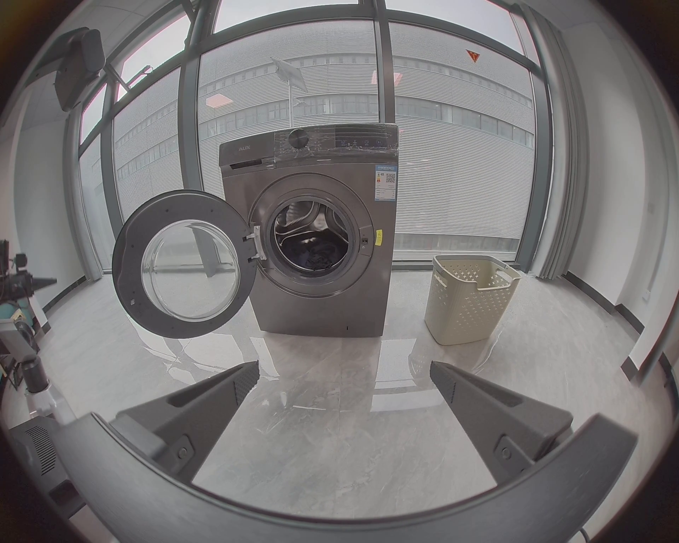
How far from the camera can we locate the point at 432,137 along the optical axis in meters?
1.007

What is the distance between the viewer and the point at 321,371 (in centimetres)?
67.1

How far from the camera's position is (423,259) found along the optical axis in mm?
1470

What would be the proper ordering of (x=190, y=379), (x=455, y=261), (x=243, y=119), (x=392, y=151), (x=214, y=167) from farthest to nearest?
(x=214, y=167) > (x=243, y=119) > (x=455, y=261) > (x=190, y=379) > (x=392, y=151)

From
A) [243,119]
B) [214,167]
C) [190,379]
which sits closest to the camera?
[190,379]

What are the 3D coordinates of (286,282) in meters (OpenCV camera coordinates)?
(-0.216, 0.045, 0.710)

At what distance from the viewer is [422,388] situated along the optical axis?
57.7 cm

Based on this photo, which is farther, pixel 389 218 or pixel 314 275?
pixel 314 275

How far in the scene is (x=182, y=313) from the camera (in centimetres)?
43.0

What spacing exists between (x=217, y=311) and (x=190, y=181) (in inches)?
49.10

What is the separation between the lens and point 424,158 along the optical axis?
3.559 feet

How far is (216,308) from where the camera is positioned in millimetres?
521

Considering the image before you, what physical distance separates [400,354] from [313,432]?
1.533 feet

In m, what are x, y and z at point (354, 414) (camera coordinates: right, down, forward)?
(0.044, 0.476, 0.513)

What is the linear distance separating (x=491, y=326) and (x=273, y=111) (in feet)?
6.040

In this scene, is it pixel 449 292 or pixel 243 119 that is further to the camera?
pixel 243 119

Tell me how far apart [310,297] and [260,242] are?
0.938 feet

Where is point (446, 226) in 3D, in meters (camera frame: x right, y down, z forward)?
(0.844, -0.357, 1.331)

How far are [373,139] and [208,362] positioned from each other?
1.077 metres

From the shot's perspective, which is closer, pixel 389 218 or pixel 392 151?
pixel 392 151

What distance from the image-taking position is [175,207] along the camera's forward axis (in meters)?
0.368

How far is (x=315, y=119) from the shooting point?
1.023 metres

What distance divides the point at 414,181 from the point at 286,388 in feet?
4.635
